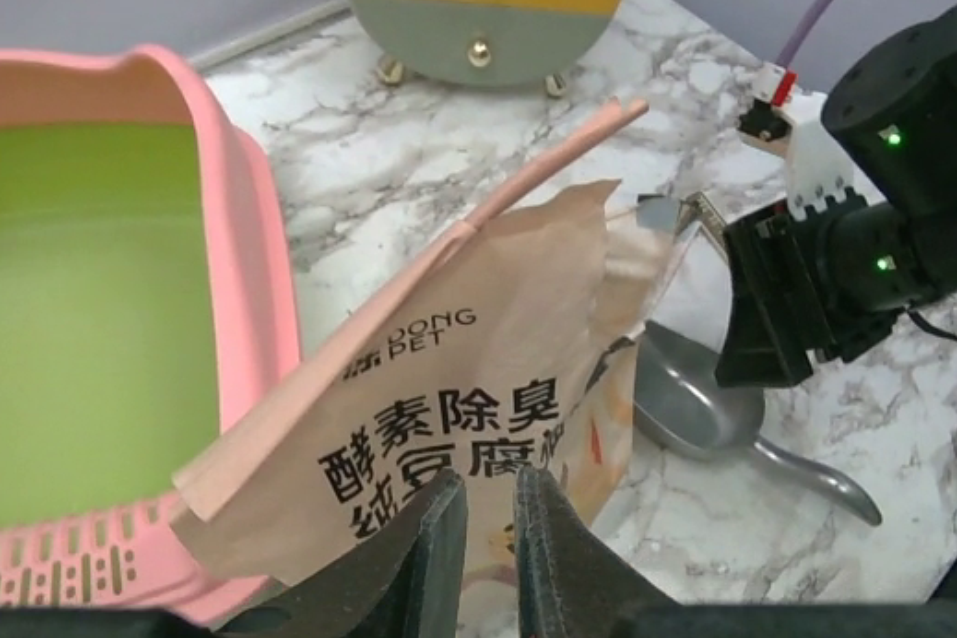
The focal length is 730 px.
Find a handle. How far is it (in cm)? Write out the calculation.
Location: (836, 485)
Edge pixels: (756, 438), (880, 513)
Size in pixels = √((880 − 756)² + (513 − 438)²) = 145 px
Actual size ≈ 9.2 cm
Distance = focal length × actual size ÷ size in pixels = 730 × 9.2 ÷ 145 = 46.3 cm
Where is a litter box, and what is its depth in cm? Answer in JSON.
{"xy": [115, 318], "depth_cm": 49.5}
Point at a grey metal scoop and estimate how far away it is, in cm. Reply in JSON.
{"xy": [696, 419], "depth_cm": 52.0}
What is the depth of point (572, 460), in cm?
33.6
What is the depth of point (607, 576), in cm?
8.8
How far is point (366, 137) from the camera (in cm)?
62.2
